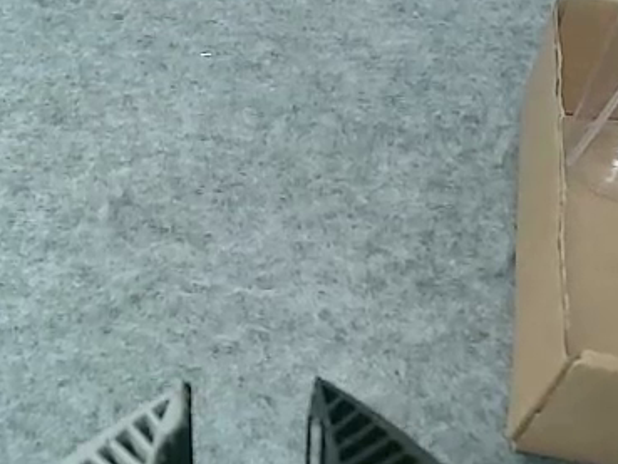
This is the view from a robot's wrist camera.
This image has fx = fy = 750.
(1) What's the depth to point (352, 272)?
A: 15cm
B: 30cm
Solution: B
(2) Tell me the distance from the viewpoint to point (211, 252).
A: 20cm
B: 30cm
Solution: B
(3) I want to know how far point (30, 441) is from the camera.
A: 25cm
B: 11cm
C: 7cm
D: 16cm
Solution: A
